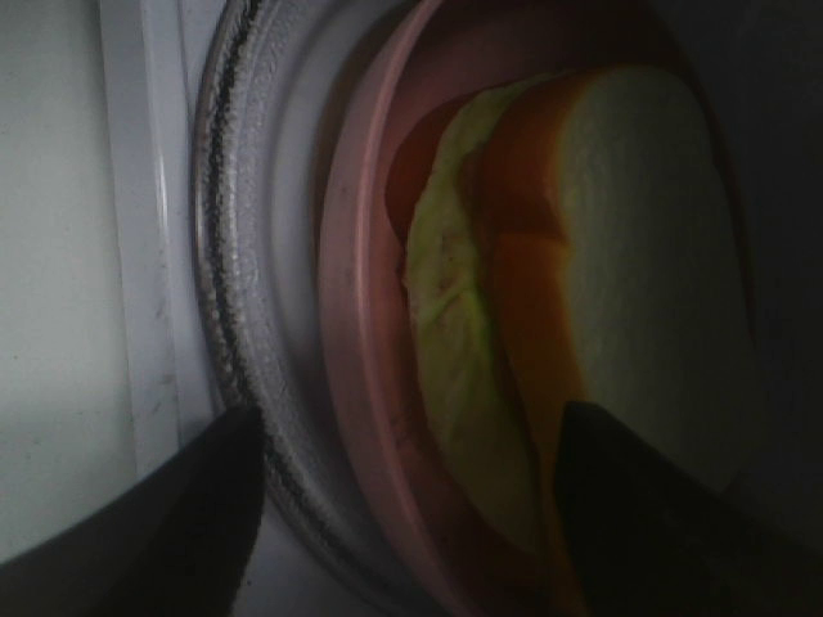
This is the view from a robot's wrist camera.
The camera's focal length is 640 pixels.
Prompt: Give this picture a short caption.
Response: Bread and greens in a pink dish

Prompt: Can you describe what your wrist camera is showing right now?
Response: I see a dim close-up of a pink dish holding bread with an orange-brown crust, next to something pale green and leafy-looking. The dish sits on a round grey or clear surface with a textured rim, and there is a pale panel on the left. Dark, blurry gripper fingers show near the bottom of the view.

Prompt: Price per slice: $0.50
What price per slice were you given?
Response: The price I was given is $0.50 per slice.

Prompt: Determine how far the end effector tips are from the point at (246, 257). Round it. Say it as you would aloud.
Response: six centimetres

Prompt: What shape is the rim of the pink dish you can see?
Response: Curved, like part of a circle

